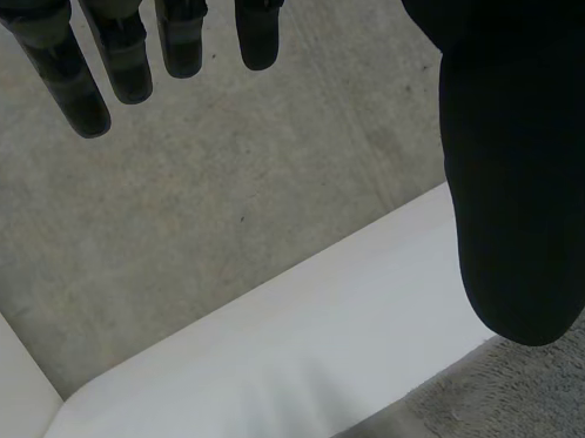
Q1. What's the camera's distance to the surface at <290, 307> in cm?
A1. 58 centimetres

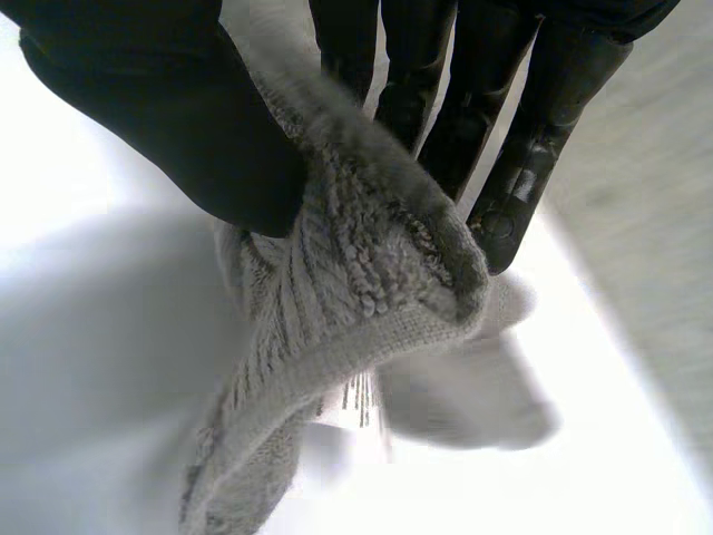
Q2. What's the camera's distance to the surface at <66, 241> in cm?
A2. 29 centimetres

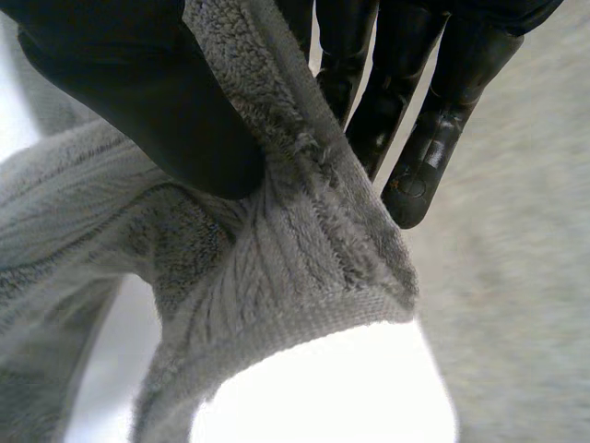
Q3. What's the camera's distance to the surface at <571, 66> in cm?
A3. 53 centimetres

